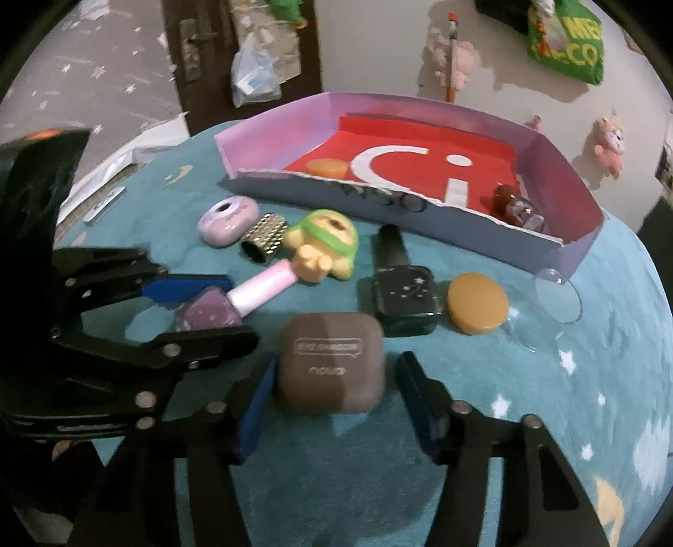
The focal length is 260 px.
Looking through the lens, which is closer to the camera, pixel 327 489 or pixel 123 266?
pixel 327 489

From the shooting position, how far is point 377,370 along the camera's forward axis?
0.104 m

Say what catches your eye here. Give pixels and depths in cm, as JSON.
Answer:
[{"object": "brown eyeshadow case", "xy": [332, 362], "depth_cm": 10.7}]

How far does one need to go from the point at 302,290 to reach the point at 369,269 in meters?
0.045

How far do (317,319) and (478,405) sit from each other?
91mm

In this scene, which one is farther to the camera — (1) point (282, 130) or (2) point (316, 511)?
(1) point (282, 130)

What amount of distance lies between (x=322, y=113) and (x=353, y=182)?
0.790ft

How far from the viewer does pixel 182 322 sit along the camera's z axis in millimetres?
126

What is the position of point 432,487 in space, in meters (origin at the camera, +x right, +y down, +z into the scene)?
(0.042, 0.086, 0.083)

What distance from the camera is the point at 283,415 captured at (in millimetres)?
110

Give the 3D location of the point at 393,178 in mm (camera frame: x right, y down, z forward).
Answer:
(57, -113, 236)

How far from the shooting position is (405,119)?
0.944ft

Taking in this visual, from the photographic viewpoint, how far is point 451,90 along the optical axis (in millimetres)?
690

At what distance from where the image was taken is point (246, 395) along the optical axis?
82mm

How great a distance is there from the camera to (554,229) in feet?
0.561

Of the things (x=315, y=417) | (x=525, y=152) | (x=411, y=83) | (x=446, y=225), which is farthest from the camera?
(x=411, y=83)

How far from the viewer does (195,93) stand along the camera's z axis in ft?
1.869

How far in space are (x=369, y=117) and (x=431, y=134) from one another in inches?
3.63
